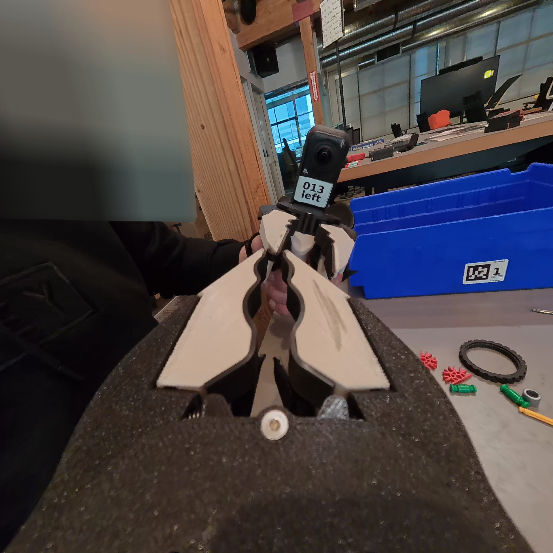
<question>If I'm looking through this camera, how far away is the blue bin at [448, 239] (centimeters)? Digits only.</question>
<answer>26</answer>
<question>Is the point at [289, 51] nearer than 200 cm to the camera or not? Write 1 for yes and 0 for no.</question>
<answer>0</answer>
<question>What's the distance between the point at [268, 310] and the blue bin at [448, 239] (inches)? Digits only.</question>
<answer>26</answer>
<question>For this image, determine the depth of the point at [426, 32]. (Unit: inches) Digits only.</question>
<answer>193</answer>
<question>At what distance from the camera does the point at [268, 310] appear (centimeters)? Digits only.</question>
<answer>85</answer>
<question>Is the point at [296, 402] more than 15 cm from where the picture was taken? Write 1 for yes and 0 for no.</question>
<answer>1</answer>
